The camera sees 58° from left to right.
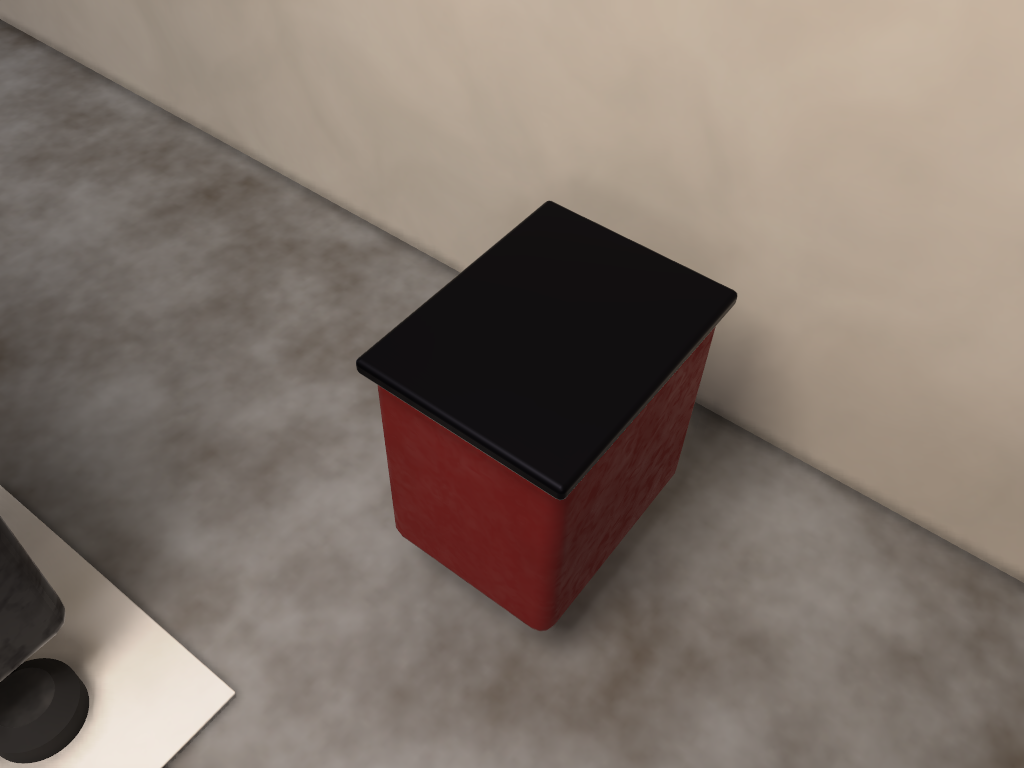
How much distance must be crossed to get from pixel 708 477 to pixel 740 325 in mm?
329

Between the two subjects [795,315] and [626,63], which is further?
[795,315]

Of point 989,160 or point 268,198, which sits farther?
point 268,198

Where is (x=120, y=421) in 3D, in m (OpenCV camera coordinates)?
(-0.844, 0.081, 1.990)

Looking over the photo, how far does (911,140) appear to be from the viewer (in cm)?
139.3

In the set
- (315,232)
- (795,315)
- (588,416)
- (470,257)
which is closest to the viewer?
(588,416)

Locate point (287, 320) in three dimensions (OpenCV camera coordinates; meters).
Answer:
(-0.535, -0.151, 2.201)

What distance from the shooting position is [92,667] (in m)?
1.619

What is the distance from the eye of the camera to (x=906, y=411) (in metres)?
1.713

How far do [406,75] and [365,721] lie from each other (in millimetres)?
1319

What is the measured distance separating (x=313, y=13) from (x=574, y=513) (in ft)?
4.520

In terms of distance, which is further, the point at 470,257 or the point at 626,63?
the point at 470,257

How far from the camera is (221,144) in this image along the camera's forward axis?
8.705 feet

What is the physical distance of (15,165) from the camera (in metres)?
2.565

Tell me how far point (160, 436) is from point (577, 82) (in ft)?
3.704

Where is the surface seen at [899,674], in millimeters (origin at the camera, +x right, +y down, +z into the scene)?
(698, 523, 1662)

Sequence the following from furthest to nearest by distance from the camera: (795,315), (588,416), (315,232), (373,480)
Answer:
(315,232), (373,480), (795,315), (588,416)

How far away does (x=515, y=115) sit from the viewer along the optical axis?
1.875 meters

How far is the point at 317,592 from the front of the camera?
1.738m

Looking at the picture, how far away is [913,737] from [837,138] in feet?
3.350

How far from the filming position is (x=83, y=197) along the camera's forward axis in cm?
248.1

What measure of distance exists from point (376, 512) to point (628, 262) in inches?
29.57

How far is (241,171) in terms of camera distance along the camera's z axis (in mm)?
2573
